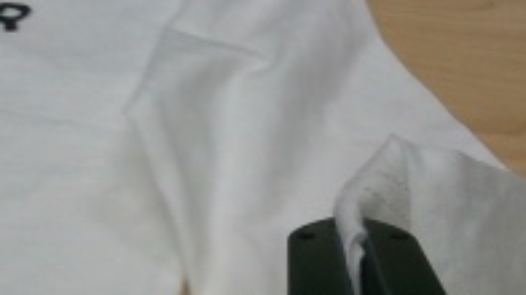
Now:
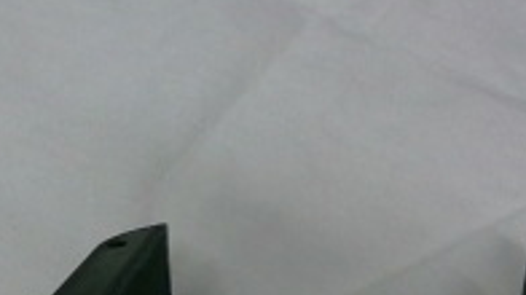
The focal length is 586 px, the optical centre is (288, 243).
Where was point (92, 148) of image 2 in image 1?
out of view
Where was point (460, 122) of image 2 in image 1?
out of view
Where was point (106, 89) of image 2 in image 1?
out of view
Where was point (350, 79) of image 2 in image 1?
out of view
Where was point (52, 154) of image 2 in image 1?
out of view
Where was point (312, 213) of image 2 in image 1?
out of view
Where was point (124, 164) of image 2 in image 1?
out of view
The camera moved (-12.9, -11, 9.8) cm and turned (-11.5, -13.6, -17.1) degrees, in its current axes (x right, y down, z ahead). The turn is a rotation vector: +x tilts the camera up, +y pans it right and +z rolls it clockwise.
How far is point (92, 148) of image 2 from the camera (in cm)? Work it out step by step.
In image 1: out of view, so can't triangulate
Estimated depth ≈ 12.6 cm
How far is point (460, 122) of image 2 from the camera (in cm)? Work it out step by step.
In image 1: out of view, so can't triangulate
Estimated depth ≈ 13.0 cm
